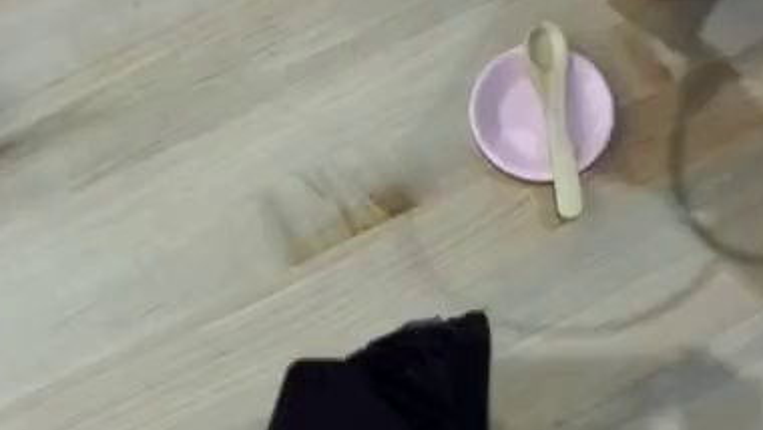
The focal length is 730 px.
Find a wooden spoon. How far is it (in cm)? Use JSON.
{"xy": [553, 115], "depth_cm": 39.4}
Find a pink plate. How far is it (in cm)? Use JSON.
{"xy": [509, 125], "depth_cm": 40.6}
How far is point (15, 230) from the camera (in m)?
0.394
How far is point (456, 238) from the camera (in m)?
0.399
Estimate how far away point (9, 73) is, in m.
0.409
